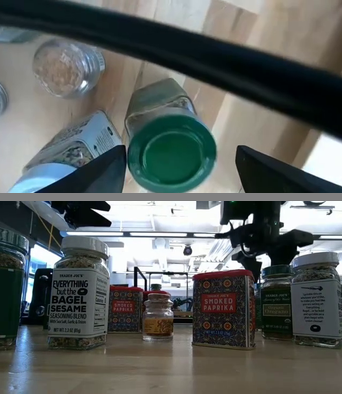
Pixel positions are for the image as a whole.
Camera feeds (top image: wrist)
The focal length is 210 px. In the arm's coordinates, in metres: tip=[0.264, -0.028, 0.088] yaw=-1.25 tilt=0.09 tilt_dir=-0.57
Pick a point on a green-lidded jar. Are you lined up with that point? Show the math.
Green-lidded jar: pixel (171, 152)
Spot straight below the gripper: (181, 153)
Gap right in the picture ~ -0.004 m
Gap up in the picture ~ 0.003 m
Picture right, in the arm's axes = (cos(yaw), sin(yaw)) = (cos(-1.25), sin(-1.25)) = (0.315, -0.949)
Picture up, in the arm's axes = (-sin(yaw), cos(yaw)) = (0.949, 0.315)
Move = gap right * picture right + gap up * picture up = -0.004 * (0.315, -0.949) + 0.003 * (0.949, 0.315) = (0.002, 0.005) m
New position = tip + move = (0.264, -0.028) + (0.002, 0.005) = (0.266, -0.023) m
Length of the move = sqrt(0.002**2 + 0.005**2) = 0.005 m
Lined up (within 0.02 m)? 0.005 < 0.02, so yes
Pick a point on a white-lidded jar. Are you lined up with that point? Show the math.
White-lidded jar: pixel (62, 162)
Spot straight below the gripper: (181, 153)
Gap right in the picture ~ -0.065 m
Gap up in the picture ~ -0.008 m
Picture right, in the arm's axes = (cos(yaw), sin(yaw)) = (cos(-1.25), sin(-1.25)) = (0.315, -0.949)
Picture up, in the arm's axes = (-sin(yaw), cos(yaw)) = (0.949, 0.315)
Move = gap right * picture right + gap up * picture up = -0.065 * (0.315, -0.949) + (-0.008) * (0.949, 0.315) = (-0.028, 0.059) m
New position = tip + move = (0.264, -0.028) + (-0.028, 0.059) = (0.236, 0.031) m
Length of the move = sqrt((-0.028)**2 + 0.059**2) = 0.065 m
Lined up (within 0.02 m)? 0.065 >= 0.02, so no
